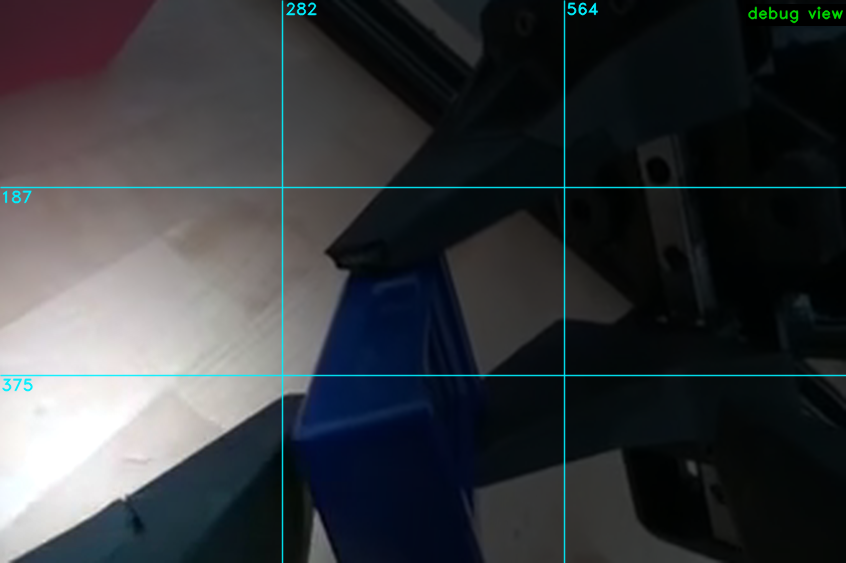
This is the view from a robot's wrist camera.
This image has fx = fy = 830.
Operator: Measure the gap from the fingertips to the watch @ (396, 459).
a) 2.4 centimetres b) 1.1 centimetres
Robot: a
